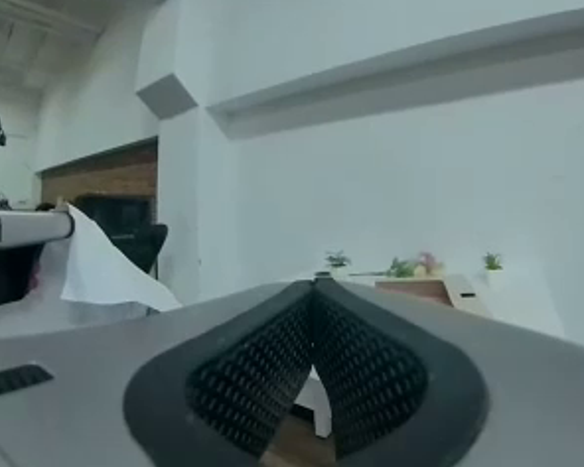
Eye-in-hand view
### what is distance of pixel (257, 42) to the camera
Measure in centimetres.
107.6 cm.

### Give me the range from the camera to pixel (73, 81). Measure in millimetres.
Pixel (73, 81) sits about 2994 mm away.

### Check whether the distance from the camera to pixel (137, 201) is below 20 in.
no

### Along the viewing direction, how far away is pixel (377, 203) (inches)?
The depth is 40.9 in.

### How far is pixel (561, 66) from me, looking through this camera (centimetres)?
58.9 cm, roughly.

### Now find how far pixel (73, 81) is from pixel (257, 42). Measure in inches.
Straight line: 133.7 in.

